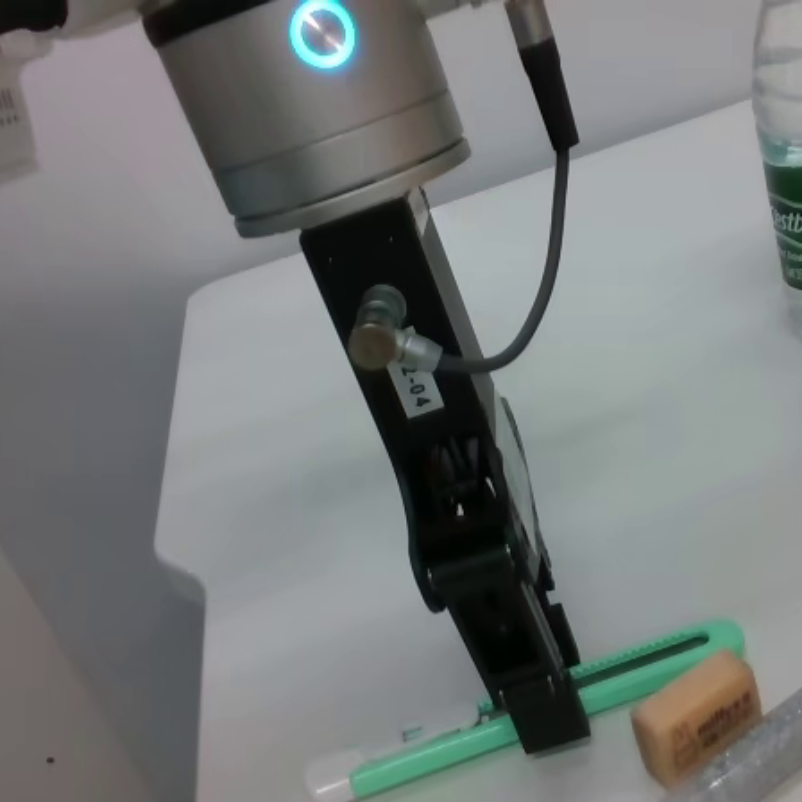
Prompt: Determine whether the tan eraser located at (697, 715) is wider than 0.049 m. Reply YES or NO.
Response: NO.

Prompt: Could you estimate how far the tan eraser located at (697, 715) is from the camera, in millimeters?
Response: The depth is 268 mm.

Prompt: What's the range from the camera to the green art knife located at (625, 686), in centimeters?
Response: The green art knife located at (625, 686) sits about 30.6 cm away.

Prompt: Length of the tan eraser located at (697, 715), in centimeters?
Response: Probably 3.4 cm.

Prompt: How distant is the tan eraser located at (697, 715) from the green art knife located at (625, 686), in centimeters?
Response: Estimated: 4.1 cm.

